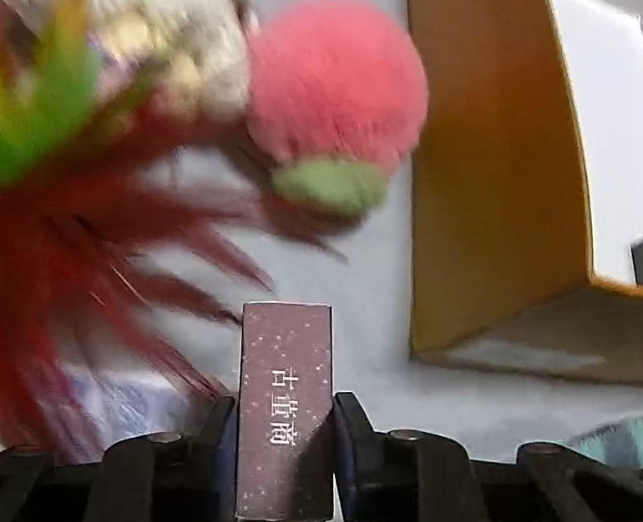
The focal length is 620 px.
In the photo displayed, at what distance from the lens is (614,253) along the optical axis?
12.74 inches

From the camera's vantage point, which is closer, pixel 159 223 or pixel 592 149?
pixel 159 223

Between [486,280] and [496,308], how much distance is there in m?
0.013

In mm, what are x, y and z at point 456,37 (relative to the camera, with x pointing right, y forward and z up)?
(63, 271, 103)

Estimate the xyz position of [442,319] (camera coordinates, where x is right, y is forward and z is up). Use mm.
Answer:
(48, 244, -23)

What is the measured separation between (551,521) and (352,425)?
0.047m

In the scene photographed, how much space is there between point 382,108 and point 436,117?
5.6 cm

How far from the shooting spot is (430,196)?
27.4cm

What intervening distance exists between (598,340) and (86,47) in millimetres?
203

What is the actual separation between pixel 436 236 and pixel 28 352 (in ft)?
0.564

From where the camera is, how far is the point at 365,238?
277mm

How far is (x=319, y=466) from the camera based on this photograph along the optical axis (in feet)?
0.414

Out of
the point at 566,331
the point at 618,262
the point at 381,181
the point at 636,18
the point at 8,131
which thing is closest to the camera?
the point at 8,131

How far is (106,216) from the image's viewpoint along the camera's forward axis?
165mm

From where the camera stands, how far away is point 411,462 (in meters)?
0.101

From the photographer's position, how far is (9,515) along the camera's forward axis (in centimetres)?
7.2

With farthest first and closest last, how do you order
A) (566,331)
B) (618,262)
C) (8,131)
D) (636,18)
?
(636,18), (618,262), (566,331), (8,131)

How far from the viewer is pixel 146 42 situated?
210mm

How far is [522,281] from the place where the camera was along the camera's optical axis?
198 mm

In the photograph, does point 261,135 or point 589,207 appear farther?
point 261,135

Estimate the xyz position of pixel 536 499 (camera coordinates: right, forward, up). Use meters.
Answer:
(0.033, 0.086, -0.036)

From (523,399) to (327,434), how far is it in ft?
0.587

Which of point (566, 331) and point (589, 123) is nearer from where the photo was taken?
point (566, 331)
